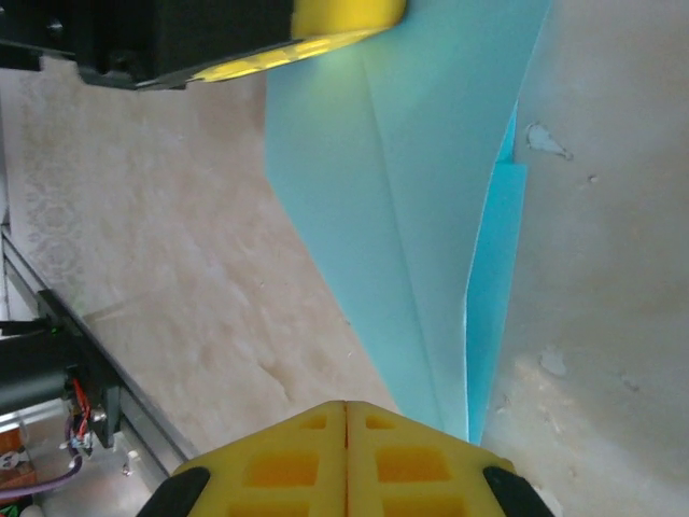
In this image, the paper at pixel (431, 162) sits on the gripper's right.
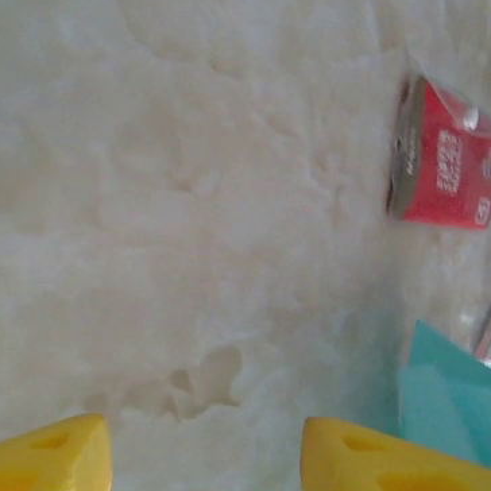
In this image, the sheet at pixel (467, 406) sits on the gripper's right.
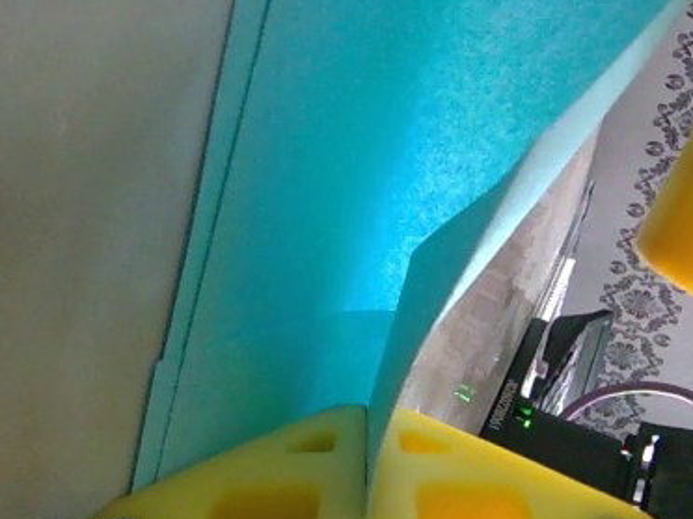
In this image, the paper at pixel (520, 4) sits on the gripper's right.
